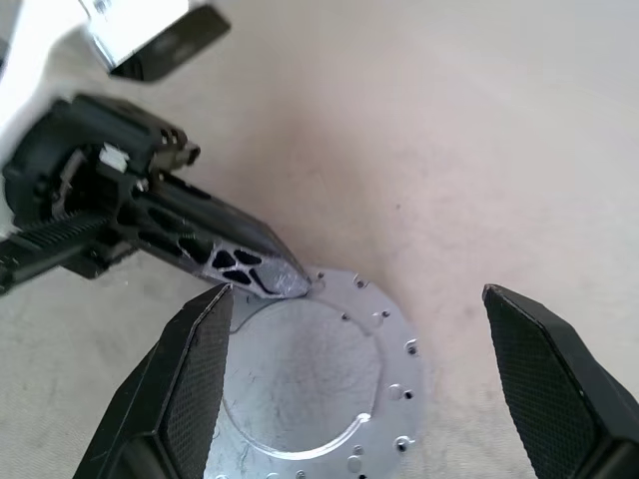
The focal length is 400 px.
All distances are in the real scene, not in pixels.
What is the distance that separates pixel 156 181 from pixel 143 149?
0.042 feet

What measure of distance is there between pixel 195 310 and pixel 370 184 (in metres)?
0.15

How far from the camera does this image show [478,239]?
20.0 cm

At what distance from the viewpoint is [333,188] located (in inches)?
8.58

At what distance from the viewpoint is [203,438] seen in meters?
0.07

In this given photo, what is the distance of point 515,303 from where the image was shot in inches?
3.49

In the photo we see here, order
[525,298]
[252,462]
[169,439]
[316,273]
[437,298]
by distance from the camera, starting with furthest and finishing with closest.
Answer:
[437,298]
[316,273]
[252,462]
[525,298]
[169,439]

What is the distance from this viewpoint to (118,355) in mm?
173

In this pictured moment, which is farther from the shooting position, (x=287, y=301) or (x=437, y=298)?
(x=437, y=298)

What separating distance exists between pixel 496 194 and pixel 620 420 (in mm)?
170

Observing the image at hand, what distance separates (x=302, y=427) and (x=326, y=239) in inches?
3.73

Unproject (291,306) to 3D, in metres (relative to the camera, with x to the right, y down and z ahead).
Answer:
(-0.008, 0.025, 0.144)

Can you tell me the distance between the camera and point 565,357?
7.0 cm

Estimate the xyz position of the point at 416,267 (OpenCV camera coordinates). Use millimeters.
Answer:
(51, 15, 192)

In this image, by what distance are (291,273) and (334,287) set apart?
2.0 centimetres

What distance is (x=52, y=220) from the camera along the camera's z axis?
12.5 centimetres

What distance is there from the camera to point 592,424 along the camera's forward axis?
0.199 feet

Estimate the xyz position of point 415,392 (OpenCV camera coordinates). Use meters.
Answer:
(0.035, 0.054, 0.135)

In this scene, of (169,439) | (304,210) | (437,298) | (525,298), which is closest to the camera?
(169,439)

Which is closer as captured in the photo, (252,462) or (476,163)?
(252,462)

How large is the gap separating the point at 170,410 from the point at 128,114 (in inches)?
3.86

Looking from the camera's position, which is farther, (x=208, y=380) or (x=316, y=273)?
(x=316, y=273)

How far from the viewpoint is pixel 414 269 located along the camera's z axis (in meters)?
0.19
